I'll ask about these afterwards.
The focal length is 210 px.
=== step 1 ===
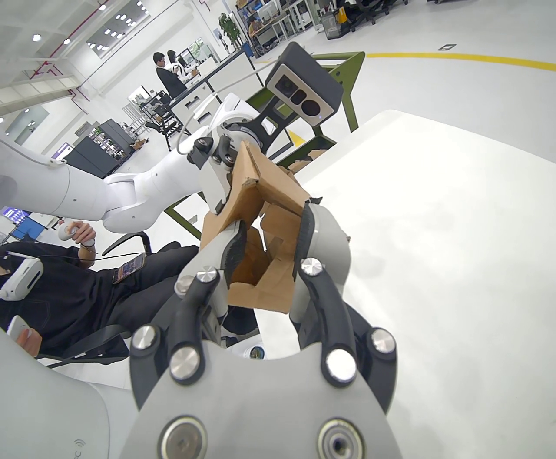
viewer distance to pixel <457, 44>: 1.75 m.
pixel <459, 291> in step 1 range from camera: 0.28 m.
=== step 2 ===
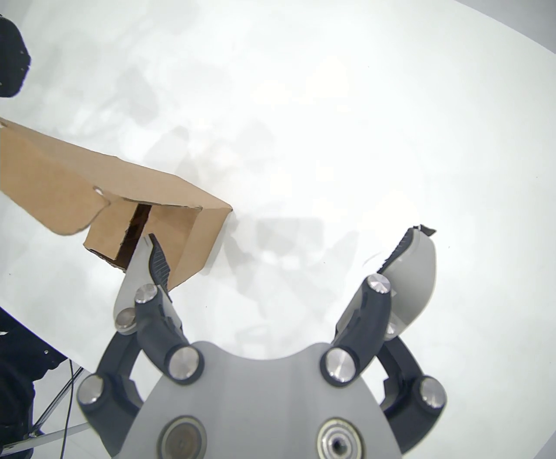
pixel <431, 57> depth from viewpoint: 0.19 m.
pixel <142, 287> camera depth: 0.09 m.
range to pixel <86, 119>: 0.25 m.
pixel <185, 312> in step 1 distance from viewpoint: 0.07 m.
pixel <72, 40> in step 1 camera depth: 4.52 m.
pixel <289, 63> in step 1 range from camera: 0.15 m.
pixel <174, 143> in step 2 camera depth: 0.24 m.
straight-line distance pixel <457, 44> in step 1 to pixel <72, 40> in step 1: 7.53 m.
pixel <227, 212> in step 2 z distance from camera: 0.23 m.
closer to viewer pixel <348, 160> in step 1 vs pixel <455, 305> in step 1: Pixel <455, 305> in step 1.
